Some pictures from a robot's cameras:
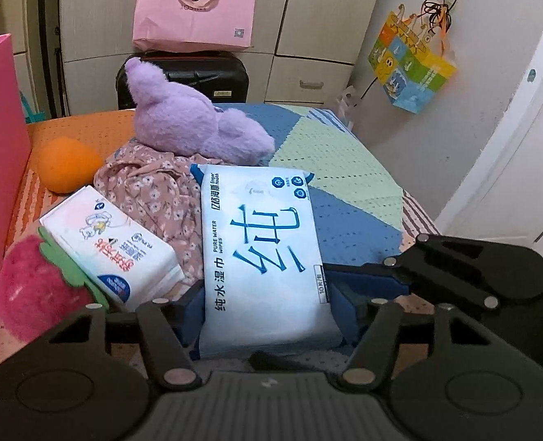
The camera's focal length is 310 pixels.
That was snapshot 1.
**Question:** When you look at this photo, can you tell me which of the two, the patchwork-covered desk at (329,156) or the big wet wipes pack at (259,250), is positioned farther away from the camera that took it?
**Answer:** I'd go with the patchwork-covered desk.

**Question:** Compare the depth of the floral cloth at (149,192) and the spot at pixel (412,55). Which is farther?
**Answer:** That would be the spot at pixel (412,55).

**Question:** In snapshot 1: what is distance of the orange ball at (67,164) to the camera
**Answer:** The orange ball at (67,164) sits about 165 mm away.

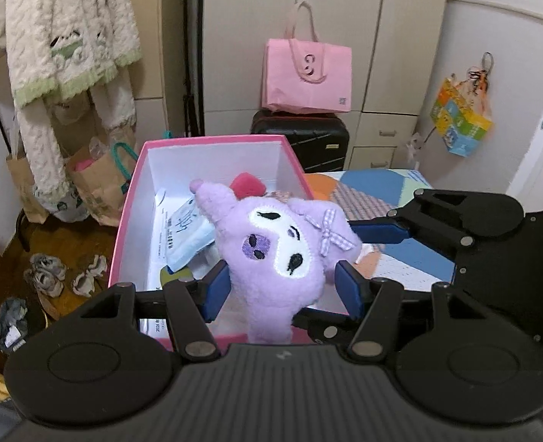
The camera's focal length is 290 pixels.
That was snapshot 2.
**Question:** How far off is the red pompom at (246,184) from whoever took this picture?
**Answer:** Estimated at 408 mm.

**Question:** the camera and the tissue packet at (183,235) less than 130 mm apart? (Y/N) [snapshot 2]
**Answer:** N

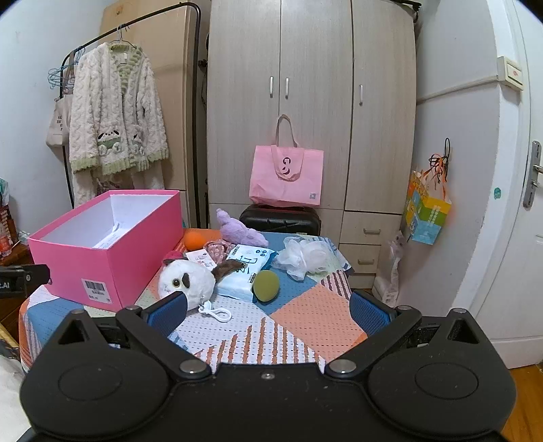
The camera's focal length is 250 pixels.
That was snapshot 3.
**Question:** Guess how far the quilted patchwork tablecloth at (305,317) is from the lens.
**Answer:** It's about 347 mm away.

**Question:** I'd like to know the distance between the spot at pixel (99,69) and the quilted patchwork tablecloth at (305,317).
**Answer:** Roughly 1186 mm in a straight line.

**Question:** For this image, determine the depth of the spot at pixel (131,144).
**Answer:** The camera is 1015 mm from the spot at pixel (131,144).

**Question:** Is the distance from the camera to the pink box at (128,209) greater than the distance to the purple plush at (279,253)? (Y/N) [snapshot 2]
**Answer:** Y

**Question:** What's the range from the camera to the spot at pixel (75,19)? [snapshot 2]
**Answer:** It's 494 mm away.

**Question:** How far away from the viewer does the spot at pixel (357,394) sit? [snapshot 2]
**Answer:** 46 mm or so.

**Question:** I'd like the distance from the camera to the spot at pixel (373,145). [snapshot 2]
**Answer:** The spot at pixel (373,145) sits about 1303 mm away.

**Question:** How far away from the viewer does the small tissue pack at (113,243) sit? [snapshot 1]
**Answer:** It's about 145 mm away.

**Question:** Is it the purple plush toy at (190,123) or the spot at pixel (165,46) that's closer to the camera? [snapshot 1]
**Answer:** The purple plush toy at (190,123).

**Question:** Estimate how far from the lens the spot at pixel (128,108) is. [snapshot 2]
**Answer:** 1015 mm.

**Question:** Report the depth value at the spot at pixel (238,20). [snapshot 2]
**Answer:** The depth is 814 mm.

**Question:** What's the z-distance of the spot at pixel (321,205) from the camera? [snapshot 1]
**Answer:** Estimated at 232 mm.

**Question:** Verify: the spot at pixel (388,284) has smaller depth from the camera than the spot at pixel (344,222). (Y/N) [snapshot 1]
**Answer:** Y

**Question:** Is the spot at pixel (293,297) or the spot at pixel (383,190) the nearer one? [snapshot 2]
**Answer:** Pretty sure it's the spot at pixel (293,297).

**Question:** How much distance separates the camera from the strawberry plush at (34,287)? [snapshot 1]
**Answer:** Close to 99 mm.

